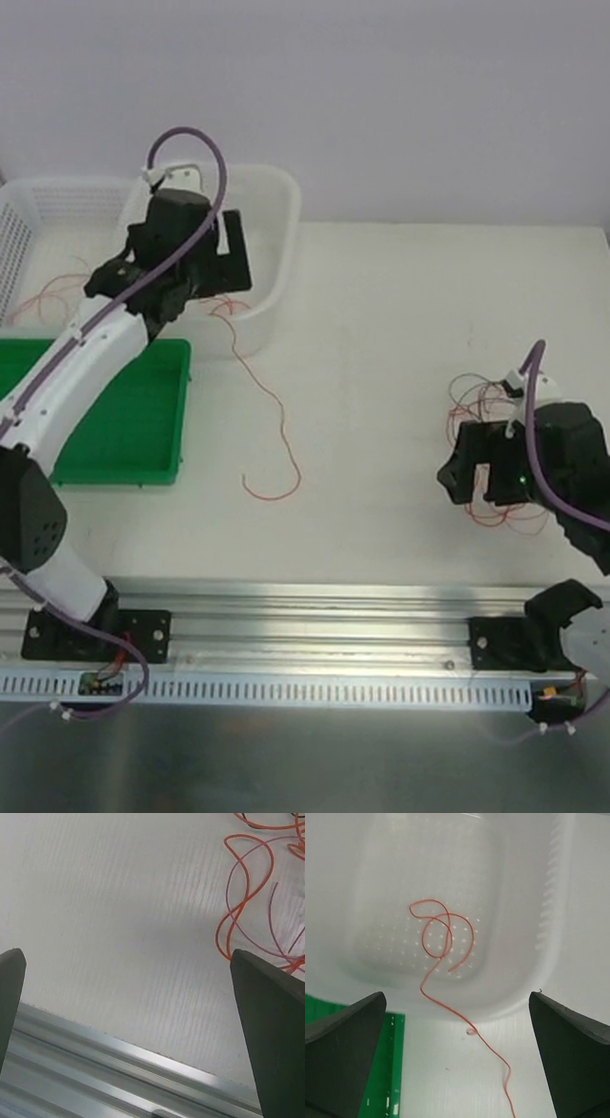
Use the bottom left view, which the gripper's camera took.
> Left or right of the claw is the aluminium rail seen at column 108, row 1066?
Left.
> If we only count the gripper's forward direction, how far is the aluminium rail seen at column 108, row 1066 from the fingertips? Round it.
0.02 m.
